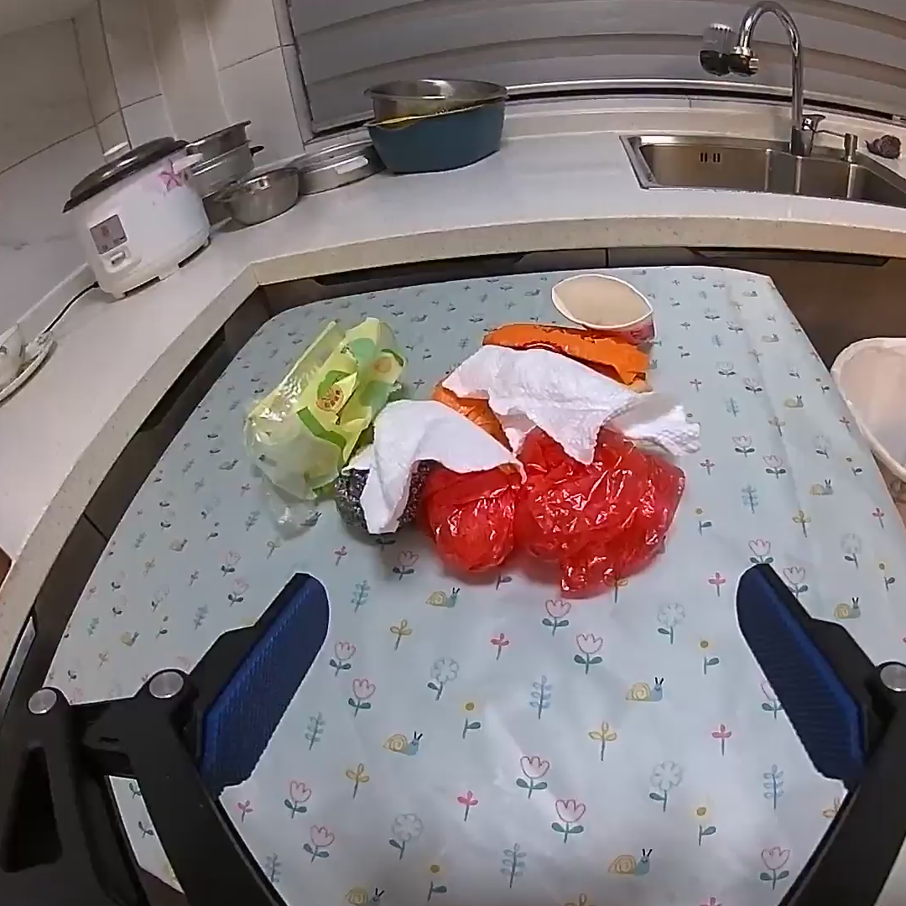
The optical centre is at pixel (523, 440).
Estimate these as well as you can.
What is the position of the orange wrapper in inches, measured from the camera along the axes x right, y down, z forward? (1.6, -2.5, 16.3)
Along the camera axes (x right, y down, z forward), how far is the paper cup from the camera in each direction? Give signed values in inches. (2.4, -3.8, 16.8)
Tell me the x, y and z of the rice cooker as seen from the camera, in inches, with x right, y down, z forward. (-24.6, -13.2, 23.5)
position of the green snack packet wrt camera, x right, y down, z forward, units inches? (-5.5, -0.4, 13.2)
